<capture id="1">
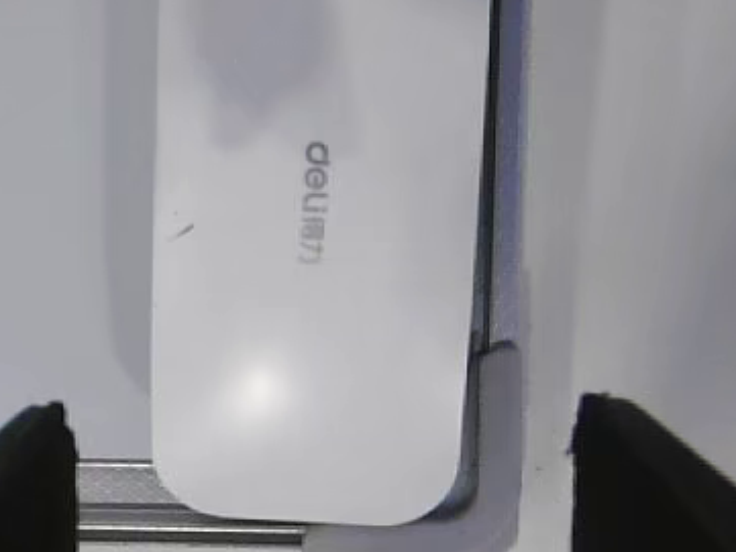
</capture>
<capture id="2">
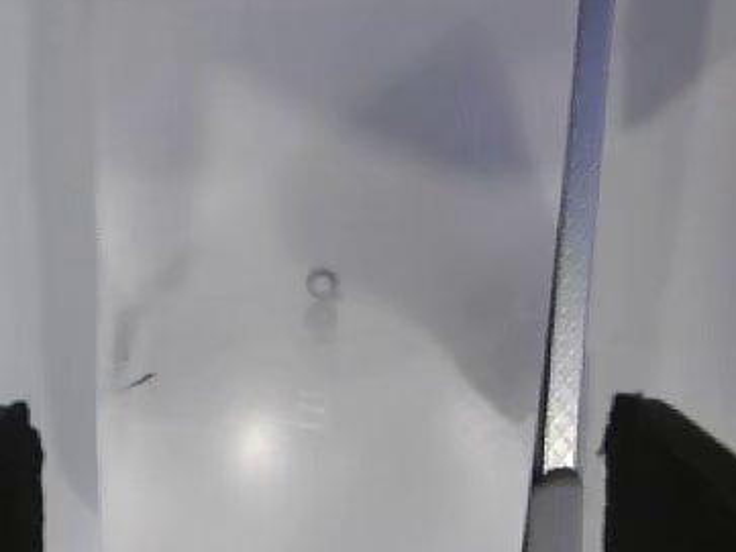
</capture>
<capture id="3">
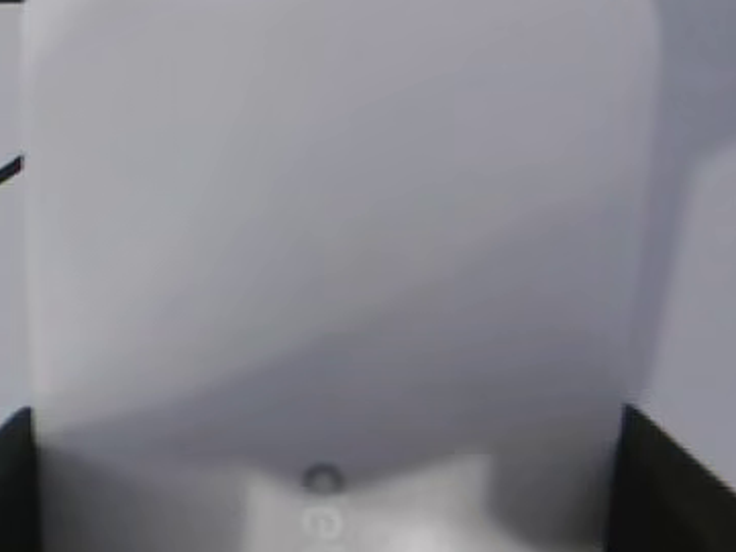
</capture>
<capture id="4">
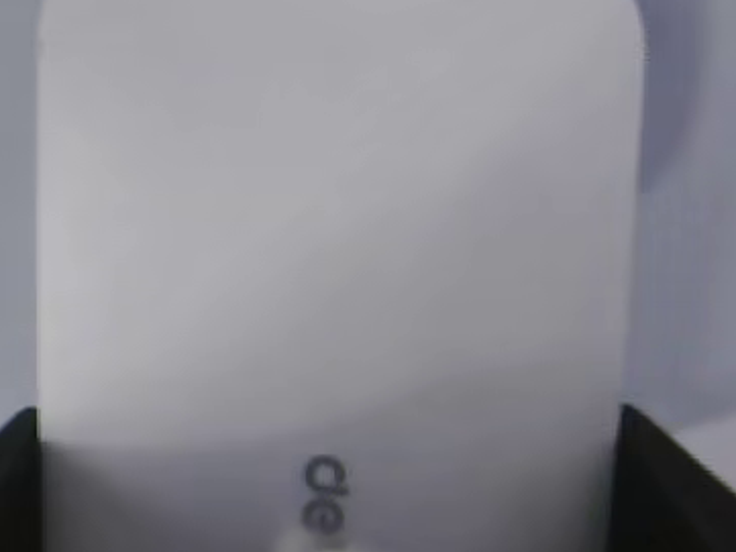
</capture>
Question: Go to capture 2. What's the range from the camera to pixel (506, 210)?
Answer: 130 mm

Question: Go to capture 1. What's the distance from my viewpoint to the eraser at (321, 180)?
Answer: 184 mm

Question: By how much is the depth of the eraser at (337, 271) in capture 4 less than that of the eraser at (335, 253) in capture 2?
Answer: 28 mm

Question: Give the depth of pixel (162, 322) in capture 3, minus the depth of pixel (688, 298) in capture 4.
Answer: -31 mm

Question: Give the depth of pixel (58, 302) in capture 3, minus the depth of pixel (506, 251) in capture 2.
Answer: -33 mm

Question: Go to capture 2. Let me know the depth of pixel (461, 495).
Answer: 142 mm

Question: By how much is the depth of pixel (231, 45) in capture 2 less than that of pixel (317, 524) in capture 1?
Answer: 99 mm

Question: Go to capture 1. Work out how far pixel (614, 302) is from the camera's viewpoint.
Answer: 232 mm

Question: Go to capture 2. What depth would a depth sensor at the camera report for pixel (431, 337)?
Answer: 134 mm

